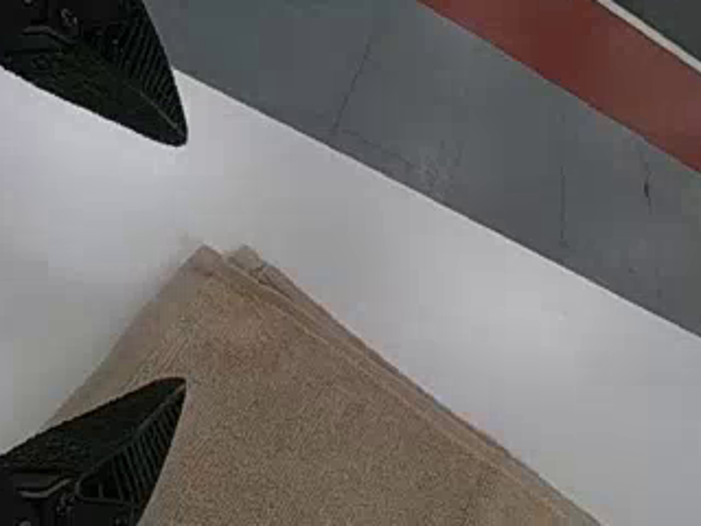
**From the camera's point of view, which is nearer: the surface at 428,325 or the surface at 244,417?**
surface at 244,417

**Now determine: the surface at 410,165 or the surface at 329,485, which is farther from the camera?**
surface at 410,165

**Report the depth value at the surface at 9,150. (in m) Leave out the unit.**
0.260

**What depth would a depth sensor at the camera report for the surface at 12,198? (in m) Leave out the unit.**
0.251

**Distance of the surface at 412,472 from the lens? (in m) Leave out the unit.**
0.266

